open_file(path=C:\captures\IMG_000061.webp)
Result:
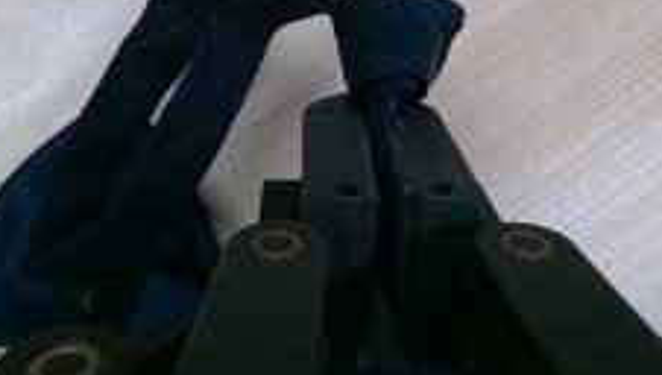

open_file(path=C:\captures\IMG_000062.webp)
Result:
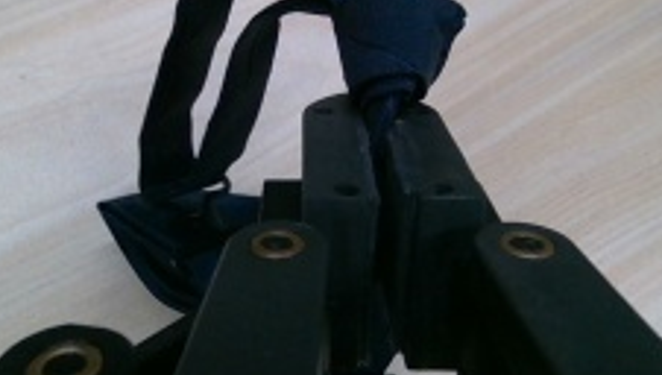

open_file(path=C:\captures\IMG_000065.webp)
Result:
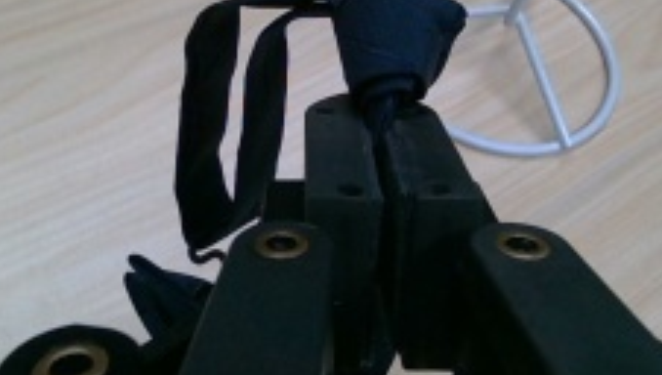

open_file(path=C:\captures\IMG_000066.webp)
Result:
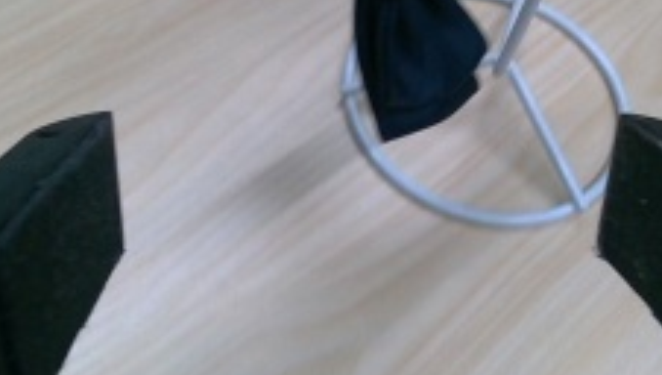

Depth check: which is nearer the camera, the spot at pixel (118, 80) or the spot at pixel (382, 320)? The spot at pixel (382, 320)
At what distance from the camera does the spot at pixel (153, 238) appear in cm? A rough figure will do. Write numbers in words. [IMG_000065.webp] Twenty-six centimetres
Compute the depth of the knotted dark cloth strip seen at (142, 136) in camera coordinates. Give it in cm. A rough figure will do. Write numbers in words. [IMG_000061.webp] Twelve centimetres
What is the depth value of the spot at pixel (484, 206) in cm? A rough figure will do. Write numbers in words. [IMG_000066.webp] Twenty-eight centimetres
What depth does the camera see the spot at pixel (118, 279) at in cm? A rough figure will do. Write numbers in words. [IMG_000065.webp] Twenty-five centimetres
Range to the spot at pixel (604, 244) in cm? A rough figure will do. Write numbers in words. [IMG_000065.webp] Thirty centimetres
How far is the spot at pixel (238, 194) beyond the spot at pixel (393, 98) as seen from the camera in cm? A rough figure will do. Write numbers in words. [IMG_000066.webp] Seven centimetres
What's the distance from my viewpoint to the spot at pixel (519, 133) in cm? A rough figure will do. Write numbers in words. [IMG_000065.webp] Thirty-two centimetres
